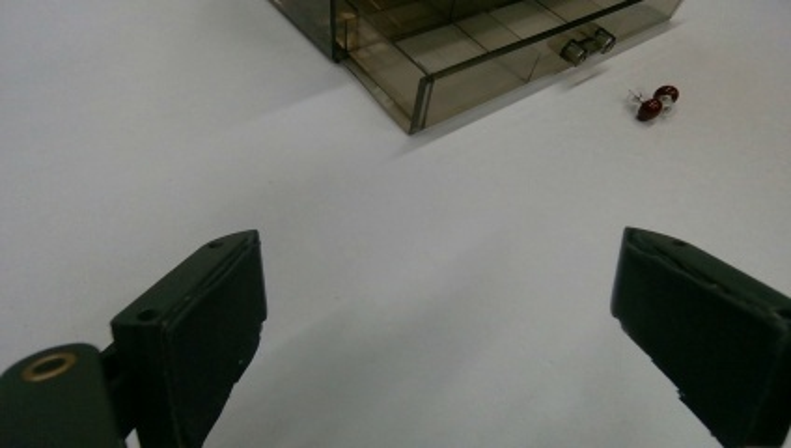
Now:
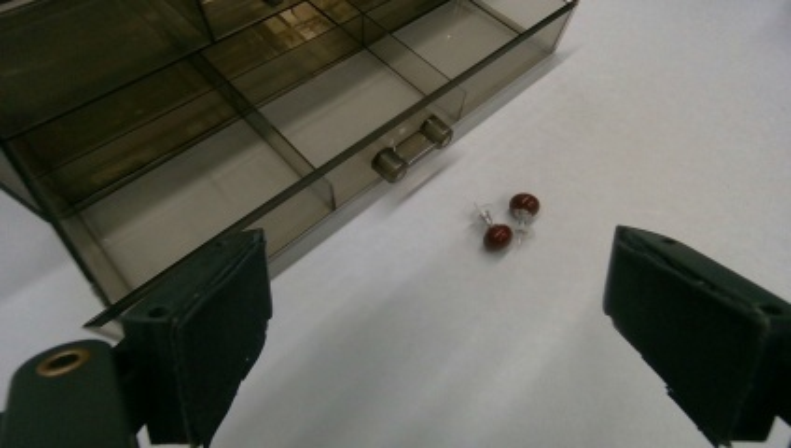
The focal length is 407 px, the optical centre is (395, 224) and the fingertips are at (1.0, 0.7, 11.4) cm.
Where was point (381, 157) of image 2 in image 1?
[567, 48]
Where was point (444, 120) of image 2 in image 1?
[610, 33]
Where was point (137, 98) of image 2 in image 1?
out of view
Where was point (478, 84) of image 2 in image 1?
[622, 25]
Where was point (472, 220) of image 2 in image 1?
[626, 102]
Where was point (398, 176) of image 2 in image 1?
[580, 61]
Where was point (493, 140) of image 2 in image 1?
[632, 63]
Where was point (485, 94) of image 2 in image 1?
[626, 32]
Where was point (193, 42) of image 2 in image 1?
out of view
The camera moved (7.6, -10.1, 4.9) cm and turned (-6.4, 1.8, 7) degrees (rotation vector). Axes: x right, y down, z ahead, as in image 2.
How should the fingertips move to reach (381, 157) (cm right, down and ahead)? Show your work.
Same point in image 1: (567, 48)
Lens distortion: small
With the camera's turn undone = (567, 48) rotated by (6.4, -1.8, -7) degrees = (535, -27)
Parallax in y = -27 − 157 = -184 px
Pixels from centre = -27 − 224 = -251 px
Depth = (focal length × move down − pixels from centre × move ahead) ÷ parallax = (407 × (-10.1) − (-251) × 4.9) ÷ (-184) = (-4110.7 − (-1229.9)) ÷ (-184) = -2880.8 ÷ (-184) = 15.7 cm
Right of the camera = (x − centre x) × depth ÷ focal length = (381 − 395) × 15.7 ÷ 407 = -0.5 cm
Down from the camera = (y − centre y) × depth ÷ focal length = (157 − 224) × 15.7 ÷ 407 = -2.6 cm
Offset = (right, down, depth) − fingertips = (-0.5, -2.6, 15.7) − (1.0, 0.7, 11.4) = (-1.5, -3.3, 4.3) cm
Between the fingers? no
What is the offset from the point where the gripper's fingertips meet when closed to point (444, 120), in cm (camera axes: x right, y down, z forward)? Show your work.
Same point in image 1: (610, 33)
Lens distortion: small
With the camera's turn undone = (610, 33) rotated by (6.4, -1.8, -7) degrees = (579, -48)
Parallax in y = -48 − 120 = -168 px
Pixels from centre = -48 − 224 = -272 px
Depth = (focal length × move down − pixels from centre × move ahead) ÷ parallax = (407 × (-10.1) − (-272) × 4.9) ÷ (-168) = (-4110.7 − (-1332.8)) ÷ (-168) = -2777.9 ÷ (-168) = 16.5 cm
Right of the camera = (x − centre x) × depth ÷ focal length = (444 − 395) × 16.5 ÷ 407 = 2.0 cm
Down from the camera = (y − centre y) × depth ÷ focal length = (120 − 224) × 16.5 ÷ 407 = -4.2 cm
Offset = (right, down, depth) − fingertips = (2.0, -4.2, 16.5) − (1.0, 0.7, 11.4) = (1.0, -4.9, 5.1) cm
Between the fingers? no
